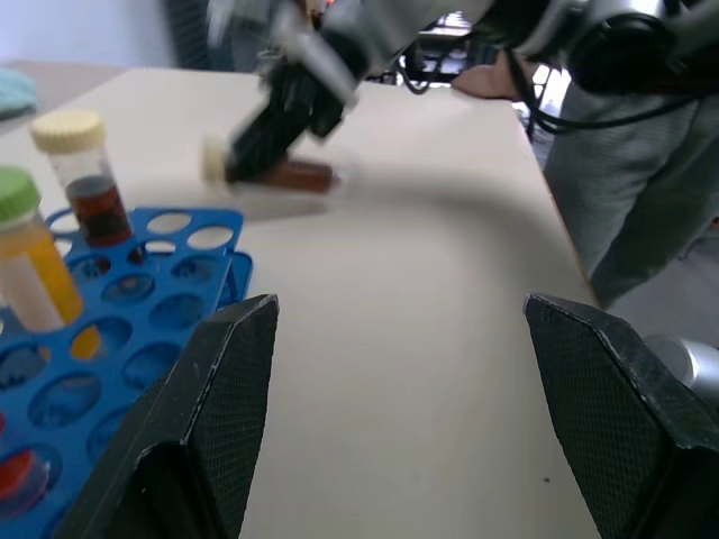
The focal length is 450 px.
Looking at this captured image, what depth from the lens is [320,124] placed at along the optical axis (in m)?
0.327

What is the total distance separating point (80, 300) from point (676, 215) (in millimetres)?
919

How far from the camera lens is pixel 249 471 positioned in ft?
0.253

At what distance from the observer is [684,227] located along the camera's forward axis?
0.801 metres

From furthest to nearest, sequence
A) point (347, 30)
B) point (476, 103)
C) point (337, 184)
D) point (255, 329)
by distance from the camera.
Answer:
1. point (476, 103)
2. point (337, 184)
3. point (347, 30)
4. point (255, 329)

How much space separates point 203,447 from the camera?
61 mm

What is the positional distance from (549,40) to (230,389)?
32.2cm

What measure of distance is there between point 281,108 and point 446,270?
16.4 cm

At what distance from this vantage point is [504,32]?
1.005 ft

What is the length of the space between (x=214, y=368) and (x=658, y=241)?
3.182 ft

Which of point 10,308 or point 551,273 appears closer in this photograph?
point 10,308

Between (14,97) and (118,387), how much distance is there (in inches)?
20.48

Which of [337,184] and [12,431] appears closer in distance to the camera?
[12,431]

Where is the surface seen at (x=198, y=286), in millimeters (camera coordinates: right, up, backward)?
(-86, -8, -235)

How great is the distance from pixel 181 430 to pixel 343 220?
308 millimetres

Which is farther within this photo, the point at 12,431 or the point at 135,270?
the point at 135,270

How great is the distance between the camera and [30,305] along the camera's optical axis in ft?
0.649

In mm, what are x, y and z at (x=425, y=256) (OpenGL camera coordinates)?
(48, 11, -330)

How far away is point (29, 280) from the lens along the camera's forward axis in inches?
7.50

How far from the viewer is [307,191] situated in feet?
1.204

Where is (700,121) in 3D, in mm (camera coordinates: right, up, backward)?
(516, 227, -660)

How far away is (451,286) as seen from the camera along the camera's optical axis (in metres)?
0.304

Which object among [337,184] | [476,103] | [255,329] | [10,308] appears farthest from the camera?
[476,103]
